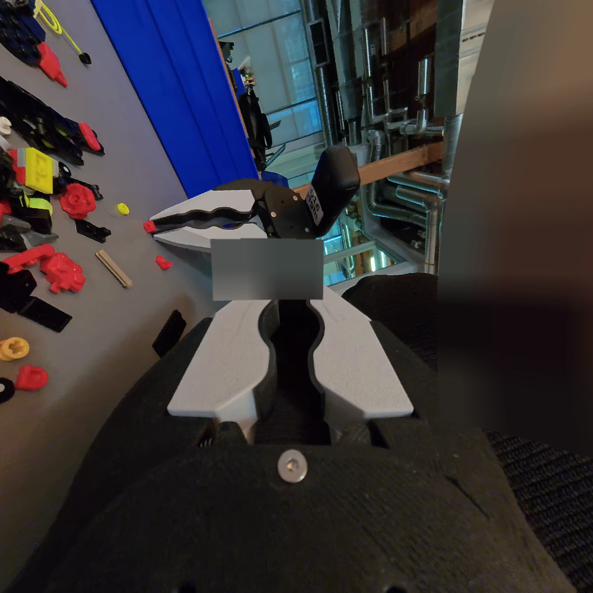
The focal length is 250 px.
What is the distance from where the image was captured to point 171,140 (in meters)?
0.303

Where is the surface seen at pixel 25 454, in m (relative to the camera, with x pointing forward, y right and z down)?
(0.082, -0.089, 0.052)

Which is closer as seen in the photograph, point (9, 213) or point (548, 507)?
point (9, 213)

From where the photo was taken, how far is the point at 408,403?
2.61 inches

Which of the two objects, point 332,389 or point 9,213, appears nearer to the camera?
point 332,389

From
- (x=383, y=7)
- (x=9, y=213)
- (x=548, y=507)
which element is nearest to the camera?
(x=9, y=213)

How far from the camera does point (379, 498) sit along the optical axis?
1.80 inches

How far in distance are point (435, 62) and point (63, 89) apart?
3.107 metres

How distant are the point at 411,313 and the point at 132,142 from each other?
1.098ft

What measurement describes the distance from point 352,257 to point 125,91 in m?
4.956

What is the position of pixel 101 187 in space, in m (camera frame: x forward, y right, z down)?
(0.164, -0.129, -0.072)

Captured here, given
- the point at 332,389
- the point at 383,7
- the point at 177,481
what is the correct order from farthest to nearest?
the point at 383,7 > the point at 332,389 > the point at 177,481

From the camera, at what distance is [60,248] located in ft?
0.392

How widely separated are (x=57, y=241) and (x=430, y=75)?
337.5 centimetres

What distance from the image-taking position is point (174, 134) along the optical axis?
300mm

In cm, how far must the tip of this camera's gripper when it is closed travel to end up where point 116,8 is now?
33.1

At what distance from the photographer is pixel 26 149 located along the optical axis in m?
0.104

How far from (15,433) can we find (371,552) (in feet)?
0.364

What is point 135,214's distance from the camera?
196 mm

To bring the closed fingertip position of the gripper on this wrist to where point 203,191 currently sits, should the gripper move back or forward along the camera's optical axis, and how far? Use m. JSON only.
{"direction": "forward", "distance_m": 0.184}

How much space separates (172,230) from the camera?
211 millimetres

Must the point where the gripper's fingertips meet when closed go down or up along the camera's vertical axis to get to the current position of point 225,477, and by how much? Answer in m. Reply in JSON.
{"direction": "down", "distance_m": 0.050}

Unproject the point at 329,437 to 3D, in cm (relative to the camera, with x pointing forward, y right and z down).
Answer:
(22.2, 3.0, 12.6)

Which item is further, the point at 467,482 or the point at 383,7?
the point at 383,7

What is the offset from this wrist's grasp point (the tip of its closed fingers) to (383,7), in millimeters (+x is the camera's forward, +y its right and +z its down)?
(3153, 1155, -3828)

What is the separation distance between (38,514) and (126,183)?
204 mm

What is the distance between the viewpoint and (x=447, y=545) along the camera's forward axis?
0.134 ft
